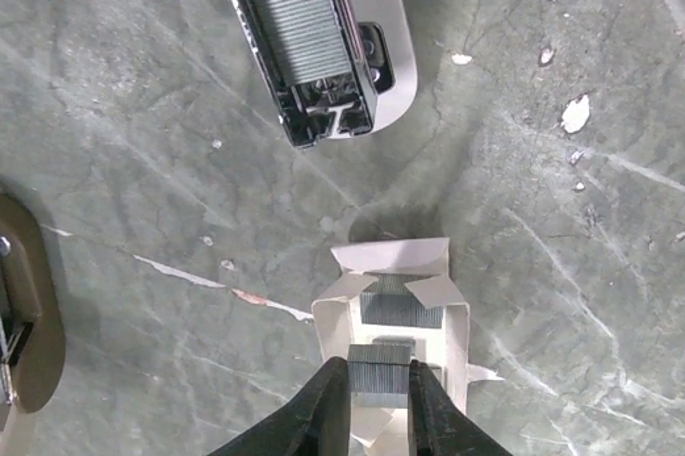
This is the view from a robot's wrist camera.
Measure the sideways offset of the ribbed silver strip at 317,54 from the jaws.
Left: 8 millimeters.
